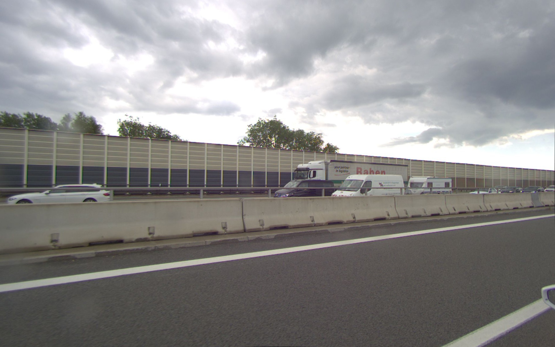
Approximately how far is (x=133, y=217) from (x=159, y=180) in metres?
26.7

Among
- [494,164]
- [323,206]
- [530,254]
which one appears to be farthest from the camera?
[494,164]

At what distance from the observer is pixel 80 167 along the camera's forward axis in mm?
27232

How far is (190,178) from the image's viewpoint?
1284 inches

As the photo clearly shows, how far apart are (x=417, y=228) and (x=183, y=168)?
2821 centimetres

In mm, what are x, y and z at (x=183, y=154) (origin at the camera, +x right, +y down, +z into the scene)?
(-10879, -2257, 32202)

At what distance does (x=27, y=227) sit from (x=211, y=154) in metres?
29.0

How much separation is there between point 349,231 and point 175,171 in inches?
1084

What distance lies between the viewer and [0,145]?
963 inches

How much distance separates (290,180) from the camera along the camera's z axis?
129ft

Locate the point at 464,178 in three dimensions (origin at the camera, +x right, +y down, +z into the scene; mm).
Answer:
(41290, 679, 63486)

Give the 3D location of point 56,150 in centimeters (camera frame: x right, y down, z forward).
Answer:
(-2068, -225, 2640)

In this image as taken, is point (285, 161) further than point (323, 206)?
Yes

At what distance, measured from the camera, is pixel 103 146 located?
28198 millimetres

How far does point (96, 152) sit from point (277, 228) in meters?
27.2

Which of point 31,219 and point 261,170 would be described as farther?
point 261,170

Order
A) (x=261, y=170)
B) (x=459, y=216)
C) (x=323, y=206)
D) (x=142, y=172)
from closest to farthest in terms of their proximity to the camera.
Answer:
(x=323, y=206) → (x=459, y=216) → (x=142, y=172) → (x=261, y=170)

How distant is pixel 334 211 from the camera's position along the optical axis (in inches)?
352

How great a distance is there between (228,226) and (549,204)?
19662 mm

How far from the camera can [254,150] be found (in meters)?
36.7

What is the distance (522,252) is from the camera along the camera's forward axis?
593 centimetres

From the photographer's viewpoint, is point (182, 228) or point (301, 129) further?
point (301, 129)

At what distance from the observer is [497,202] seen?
47.1ft
